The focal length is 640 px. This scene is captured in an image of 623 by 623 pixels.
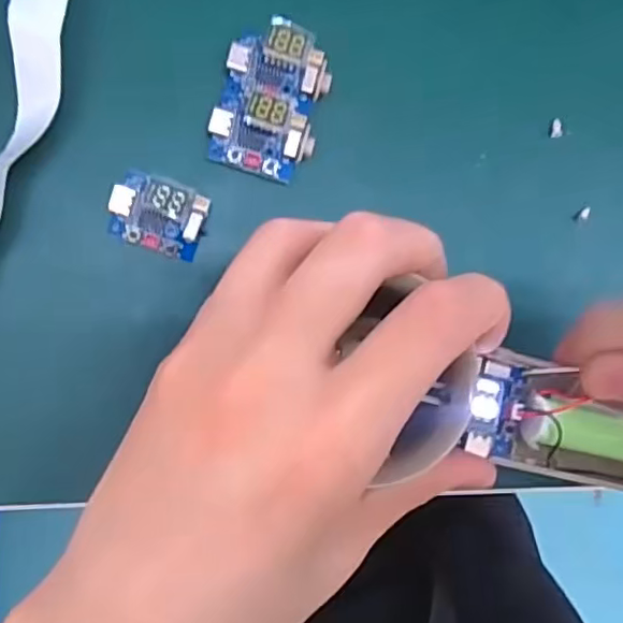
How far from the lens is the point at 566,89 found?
0.243 m

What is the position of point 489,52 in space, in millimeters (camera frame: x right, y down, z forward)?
(62, -91, 238)

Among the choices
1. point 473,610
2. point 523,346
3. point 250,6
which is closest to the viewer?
point 250,6

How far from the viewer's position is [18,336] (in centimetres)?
20.1

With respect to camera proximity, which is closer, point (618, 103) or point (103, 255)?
point (103, 255)

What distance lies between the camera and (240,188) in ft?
0.713

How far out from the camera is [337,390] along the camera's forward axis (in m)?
0.144

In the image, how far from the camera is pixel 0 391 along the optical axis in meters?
0.200

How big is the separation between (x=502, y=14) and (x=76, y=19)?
14.6 centimetres

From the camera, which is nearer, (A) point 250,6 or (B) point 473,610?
(A) point 250,6

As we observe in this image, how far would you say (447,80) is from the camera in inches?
9.20

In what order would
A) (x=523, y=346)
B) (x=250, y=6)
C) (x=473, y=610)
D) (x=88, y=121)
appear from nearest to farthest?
(x=88, y=121), (x=250, y=6), (x=523, y=346), (x=473, y=610)

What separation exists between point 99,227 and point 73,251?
11 millimetres

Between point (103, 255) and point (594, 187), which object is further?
point (594, 187)

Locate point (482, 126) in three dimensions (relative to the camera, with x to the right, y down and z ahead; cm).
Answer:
(6.0, -6.5, 23.6)

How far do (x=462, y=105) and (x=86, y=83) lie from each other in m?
0.127

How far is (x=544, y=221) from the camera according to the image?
0.791 feet

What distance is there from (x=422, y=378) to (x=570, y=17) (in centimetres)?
16.7

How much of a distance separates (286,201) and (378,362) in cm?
9.3

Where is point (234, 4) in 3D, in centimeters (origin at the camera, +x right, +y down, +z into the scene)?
(-2.6, -10.0, 21.6)

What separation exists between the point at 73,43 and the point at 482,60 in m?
0.139

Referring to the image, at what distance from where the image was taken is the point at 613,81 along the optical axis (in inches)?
9.76

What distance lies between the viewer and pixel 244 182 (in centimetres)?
21.7
